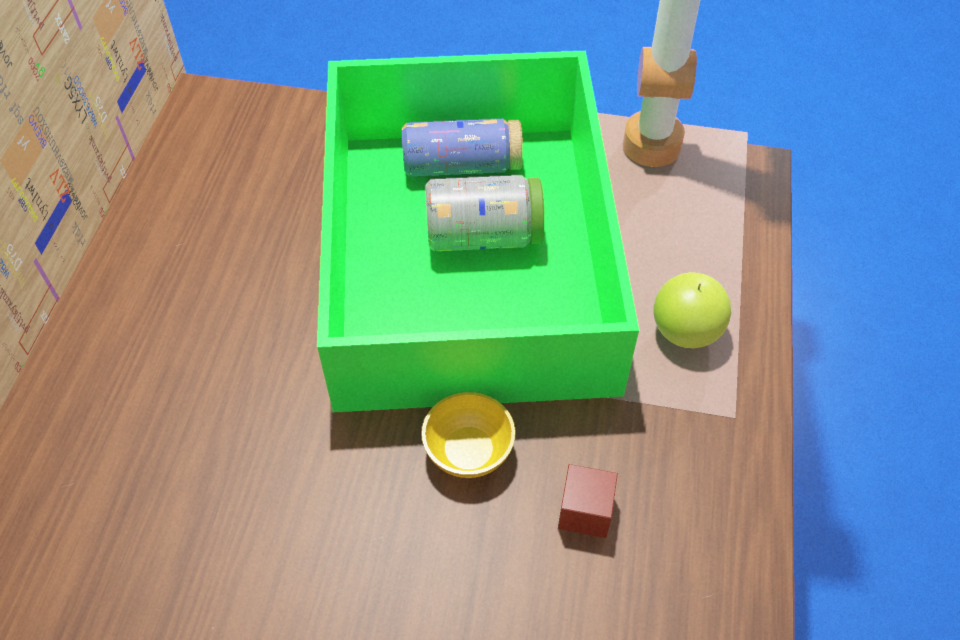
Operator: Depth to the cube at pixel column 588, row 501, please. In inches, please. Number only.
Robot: 35.0
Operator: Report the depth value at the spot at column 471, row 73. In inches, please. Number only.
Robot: 45.1
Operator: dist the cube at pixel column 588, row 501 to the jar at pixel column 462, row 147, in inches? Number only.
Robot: 18.1
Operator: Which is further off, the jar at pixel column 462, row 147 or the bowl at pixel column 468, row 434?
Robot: jar
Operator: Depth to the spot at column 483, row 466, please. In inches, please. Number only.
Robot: 37.6
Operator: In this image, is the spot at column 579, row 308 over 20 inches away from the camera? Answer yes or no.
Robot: Yes.
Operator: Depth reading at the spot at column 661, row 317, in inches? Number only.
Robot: 39.7
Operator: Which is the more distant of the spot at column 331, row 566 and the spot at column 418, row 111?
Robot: spot at column 418, row 111
